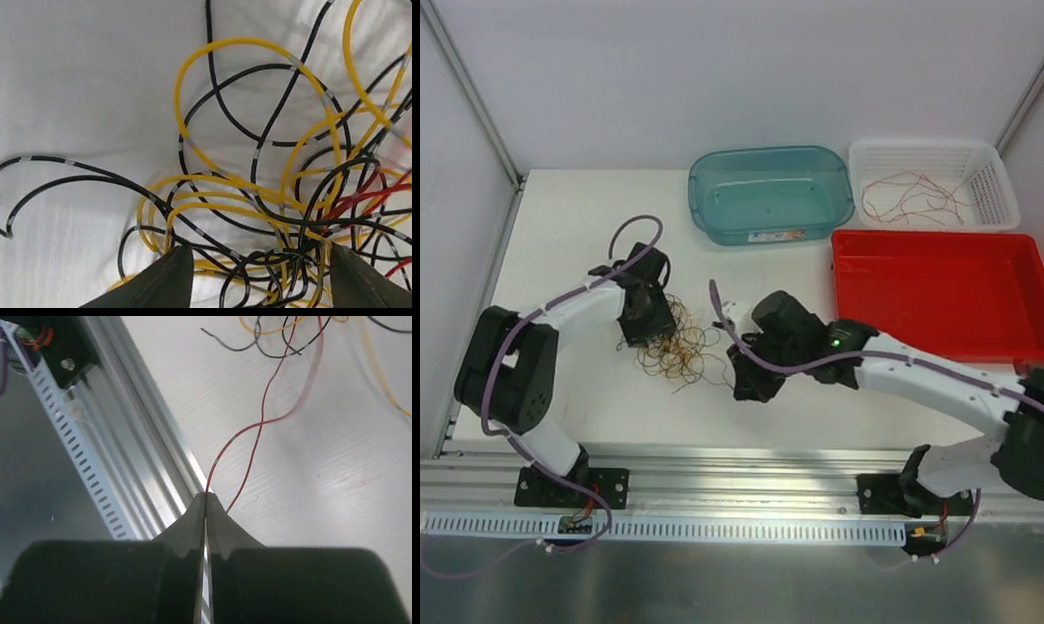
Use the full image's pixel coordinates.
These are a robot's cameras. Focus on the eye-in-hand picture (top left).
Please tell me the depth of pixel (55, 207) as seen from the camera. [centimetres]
15.6 centimetres
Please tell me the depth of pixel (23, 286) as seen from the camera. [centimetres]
17.2 centimetres
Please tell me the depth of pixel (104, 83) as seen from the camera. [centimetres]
13.7 centimetres
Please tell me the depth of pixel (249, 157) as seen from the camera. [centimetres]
14.8 centimetres
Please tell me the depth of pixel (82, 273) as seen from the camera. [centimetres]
17.0 centimetres
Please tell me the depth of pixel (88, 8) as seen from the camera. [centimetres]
12.8 centimetres
